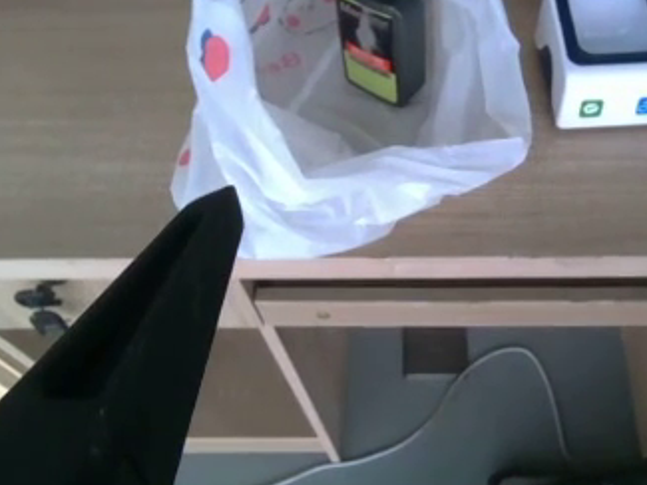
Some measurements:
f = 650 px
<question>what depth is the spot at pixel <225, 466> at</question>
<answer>1.130 metres</answer>
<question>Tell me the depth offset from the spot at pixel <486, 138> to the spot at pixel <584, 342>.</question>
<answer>0.666 metres</answer>
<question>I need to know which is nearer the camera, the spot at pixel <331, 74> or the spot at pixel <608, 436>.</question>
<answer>the spot at pixel <331, 74></answer>
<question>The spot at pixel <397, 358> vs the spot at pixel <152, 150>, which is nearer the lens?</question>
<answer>the spot at pixel <152, 150></answer>
